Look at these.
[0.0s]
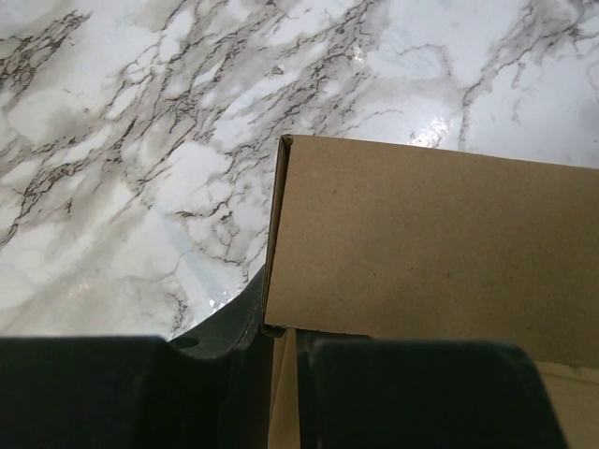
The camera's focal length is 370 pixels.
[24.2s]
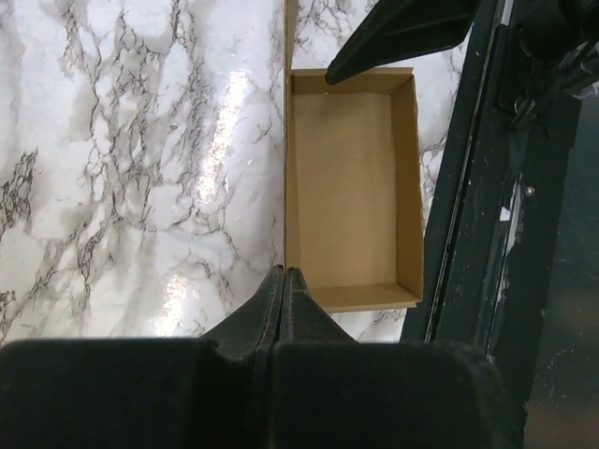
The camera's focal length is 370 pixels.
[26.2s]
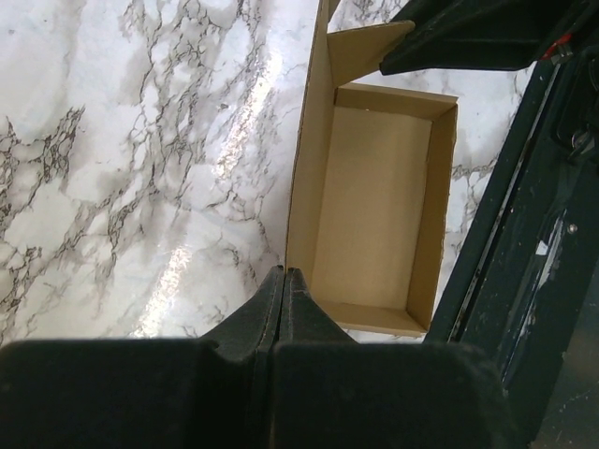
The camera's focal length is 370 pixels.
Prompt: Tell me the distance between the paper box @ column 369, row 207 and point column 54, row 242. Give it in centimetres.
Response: about 26.6 cm

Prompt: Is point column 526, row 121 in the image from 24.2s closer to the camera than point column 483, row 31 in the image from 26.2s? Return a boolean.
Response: false

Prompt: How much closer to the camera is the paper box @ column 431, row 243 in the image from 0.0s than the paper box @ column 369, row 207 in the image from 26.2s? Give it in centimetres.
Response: 23.5 cm

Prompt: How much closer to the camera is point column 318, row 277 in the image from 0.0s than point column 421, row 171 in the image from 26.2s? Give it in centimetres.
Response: 23.0 cm

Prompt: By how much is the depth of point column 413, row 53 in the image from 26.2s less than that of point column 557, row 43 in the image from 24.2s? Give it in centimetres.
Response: 20.1 cm

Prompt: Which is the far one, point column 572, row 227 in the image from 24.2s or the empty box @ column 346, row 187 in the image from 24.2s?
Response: point column 572, row 227 in the image from 24.2s

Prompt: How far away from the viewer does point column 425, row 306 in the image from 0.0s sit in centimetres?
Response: about 8.2 cm

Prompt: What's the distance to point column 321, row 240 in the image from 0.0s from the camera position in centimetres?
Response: about 8.7 cm

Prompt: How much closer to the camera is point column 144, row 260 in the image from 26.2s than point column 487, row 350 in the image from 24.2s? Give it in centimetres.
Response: 7.4 cm

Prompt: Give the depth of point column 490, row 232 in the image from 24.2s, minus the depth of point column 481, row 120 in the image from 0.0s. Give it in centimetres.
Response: 21.8 cm

